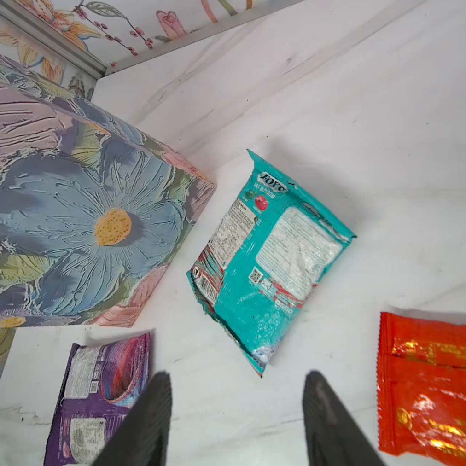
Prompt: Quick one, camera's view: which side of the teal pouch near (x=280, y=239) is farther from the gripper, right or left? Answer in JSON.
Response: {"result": "right"}

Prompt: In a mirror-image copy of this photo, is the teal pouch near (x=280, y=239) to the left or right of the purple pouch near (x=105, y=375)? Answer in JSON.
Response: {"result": "left"}

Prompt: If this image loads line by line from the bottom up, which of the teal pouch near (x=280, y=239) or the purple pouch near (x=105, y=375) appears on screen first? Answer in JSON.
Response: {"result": "the purple pouch"}

